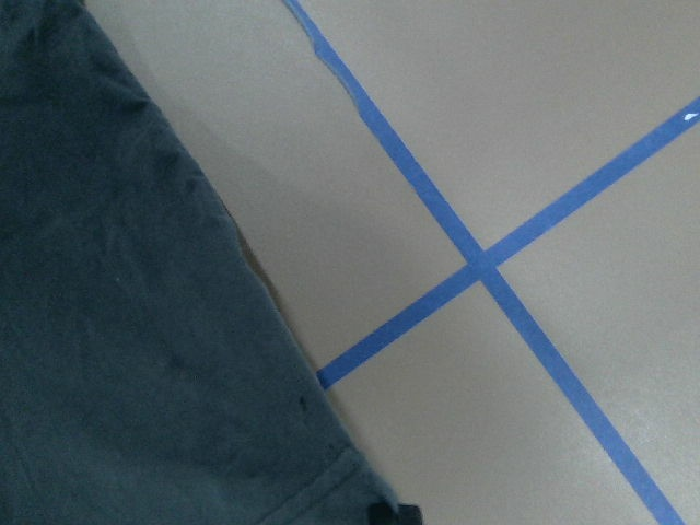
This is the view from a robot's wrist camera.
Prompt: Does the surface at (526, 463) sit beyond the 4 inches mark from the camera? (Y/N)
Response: Y.

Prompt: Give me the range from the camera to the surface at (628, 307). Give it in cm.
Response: 25.0

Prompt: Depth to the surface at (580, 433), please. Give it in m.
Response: 0.248

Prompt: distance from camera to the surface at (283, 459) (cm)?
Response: 22.4

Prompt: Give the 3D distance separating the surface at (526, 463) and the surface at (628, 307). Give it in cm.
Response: 9.2

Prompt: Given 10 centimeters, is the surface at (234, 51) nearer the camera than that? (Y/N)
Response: N.

